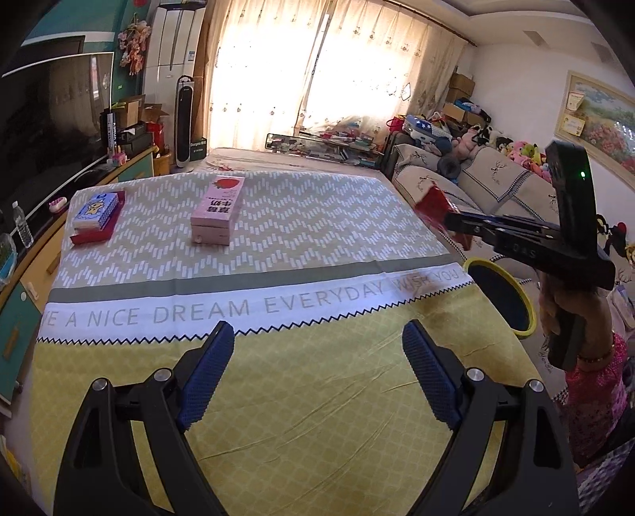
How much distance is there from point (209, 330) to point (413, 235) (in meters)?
0.354

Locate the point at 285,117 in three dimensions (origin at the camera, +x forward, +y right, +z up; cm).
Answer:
(236.9, -33.7, 160.4)

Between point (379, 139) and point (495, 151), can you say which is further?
point (379, 139)

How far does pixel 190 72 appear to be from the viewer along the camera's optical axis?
1570mm

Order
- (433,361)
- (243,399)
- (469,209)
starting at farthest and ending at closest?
(469,209), (243,399), (433,361)

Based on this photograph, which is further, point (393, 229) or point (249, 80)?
point (249, 80)

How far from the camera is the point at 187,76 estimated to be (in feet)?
4.970

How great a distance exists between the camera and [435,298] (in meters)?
0.292

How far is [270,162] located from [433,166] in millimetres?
1512

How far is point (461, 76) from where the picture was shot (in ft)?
6.110

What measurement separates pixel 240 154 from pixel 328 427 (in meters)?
2.432

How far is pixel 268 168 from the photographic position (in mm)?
1912

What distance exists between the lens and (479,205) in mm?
1690

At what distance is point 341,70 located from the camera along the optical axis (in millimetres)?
2046

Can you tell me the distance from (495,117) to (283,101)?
2329mm

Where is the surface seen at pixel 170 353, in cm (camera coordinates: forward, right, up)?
(16.9, -12.1, -7.7)

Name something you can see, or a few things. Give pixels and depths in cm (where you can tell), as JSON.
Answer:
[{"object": "blue box", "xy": [96, 209]}, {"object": "yellow-rimmed bin", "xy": [501, 304], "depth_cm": 48.5}, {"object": "patterned cloth", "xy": [278, 246], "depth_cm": 30.2}, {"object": "pink strawberry milk carton", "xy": [219, 209], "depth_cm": 27.1}]

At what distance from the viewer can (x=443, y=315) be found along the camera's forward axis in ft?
0.888
